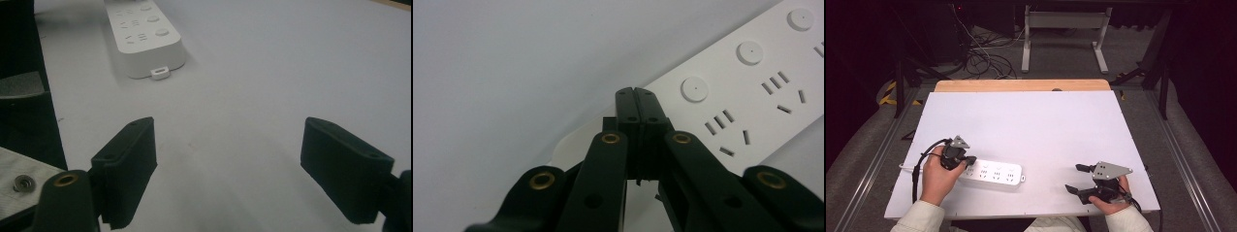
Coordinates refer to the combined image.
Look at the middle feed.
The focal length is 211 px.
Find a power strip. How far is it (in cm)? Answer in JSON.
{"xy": [747, 91], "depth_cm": 11.9}
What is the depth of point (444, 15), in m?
0.163
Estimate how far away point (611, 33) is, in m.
0.161
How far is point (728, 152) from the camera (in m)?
0.111
